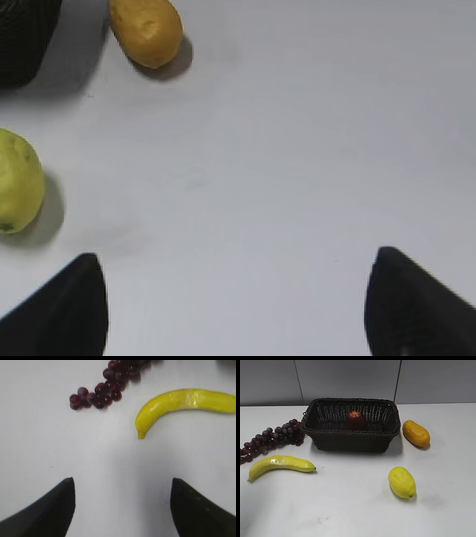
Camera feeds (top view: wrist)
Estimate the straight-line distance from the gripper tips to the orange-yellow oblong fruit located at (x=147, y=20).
roughly 16.3 in
